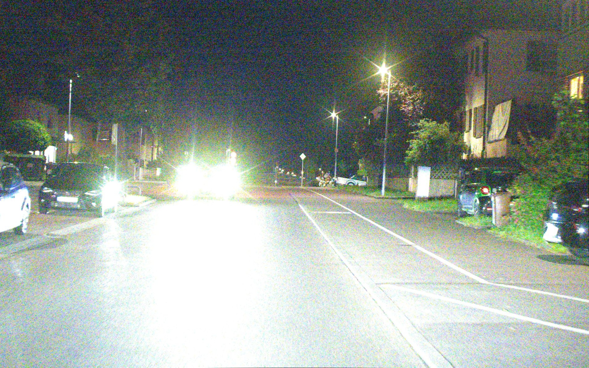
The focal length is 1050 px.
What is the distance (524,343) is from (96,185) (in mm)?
20570

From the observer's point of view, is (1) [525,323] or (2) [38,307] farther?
(2) [38,307]

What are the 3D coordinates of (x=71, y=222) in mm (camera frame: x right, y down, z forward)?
(-5297, 994, 25141)

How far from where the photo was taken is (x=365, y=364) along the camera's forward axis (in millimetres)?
8132

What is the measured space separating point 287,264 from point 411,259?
225cm

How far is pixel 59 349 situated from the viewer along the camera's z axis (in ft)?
28.0

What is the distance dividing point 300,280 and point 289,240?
7.40 metres

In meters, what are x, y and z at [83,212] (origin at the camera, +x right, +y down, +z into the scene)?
(-5.83, 0.90, 29.30)

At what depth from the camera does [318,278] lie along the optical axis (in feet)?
46.7

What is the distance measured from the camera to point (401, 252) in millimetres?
18394

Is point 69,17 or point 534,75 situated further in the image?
point 534,75

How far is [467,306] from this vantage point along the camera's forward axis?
11.1m

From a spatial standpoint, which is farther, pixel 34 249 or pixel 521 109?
pixel 521 109

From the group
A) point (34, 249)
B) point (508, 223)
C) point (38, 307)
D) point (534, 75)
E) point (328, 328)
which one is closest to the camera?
point (328, 328)

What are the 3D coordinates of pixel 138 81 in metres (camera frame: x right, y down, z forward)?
(-5.63, -3.61, 38.52)

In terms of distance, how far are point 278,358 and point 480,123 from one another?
4341 centimetres

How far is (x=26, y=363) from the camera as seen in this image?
7954 millimetres

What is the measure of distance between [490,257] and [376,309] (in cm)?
716

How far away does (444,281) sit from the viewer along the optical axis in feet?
45.3

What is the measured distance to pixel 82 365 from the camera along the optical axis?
788 cm

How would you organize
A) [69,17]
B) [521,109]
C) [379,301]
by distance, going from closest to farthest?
1. [379,301]
2. [69,17]
3. [521,109]

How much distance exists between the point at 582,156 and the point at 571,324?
12.4 metres

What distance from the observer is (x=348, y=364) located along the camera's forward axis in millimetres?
8136
